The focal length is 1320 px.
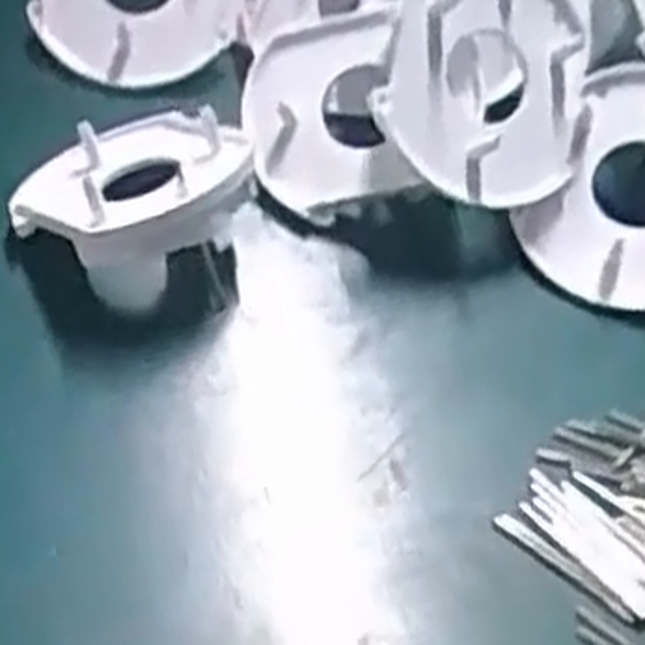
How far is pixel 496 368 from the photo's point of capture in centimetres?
37.2

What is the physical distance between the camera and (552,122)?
395 millimetres

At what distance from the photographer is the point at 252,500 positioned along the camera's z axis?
1.087 ft

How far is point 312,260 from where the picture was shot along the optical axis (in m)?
0.386

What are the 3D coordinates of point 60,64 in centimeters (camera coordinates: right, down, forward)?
(-8.3, -8.2, 42.3)

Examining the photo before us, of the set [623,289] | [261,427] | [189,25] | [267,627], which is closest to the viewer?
[267,627]

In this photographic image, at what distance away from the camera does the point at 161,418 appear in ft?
1.176

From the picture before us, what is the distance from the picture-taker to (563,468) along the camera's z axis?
352 millimetres

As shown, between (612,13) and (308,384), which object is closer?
(308,384)

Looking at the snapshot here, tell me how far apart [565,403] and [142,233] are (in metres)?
0.122

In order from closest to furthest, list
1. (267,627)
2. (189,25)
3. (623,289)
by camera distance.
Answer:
(267,627) → (623,289) → (189,25)

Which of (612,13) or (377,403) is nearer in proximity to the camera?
(377,403)

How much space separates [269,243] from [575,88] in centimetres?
9.9

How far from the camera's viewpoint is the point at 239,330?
1.212 ft

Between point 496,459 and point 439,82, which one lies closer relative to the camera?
point 496,459

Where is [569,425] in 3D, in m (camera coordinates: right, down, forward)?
(0.065, 0.028, 0.358)

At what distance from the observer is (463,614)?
322 mm

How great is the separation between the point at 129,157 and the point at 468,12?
4.07 inches

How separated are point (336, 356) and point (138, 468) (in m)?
0.062

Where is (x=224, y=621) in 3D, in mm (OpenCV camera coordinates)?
(-23, 72, 314)

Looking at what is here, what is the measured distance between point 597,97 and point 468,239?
0.185 feet

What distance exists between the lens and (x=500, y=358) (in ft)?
1.230

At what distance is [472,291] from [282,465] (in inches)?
3.51
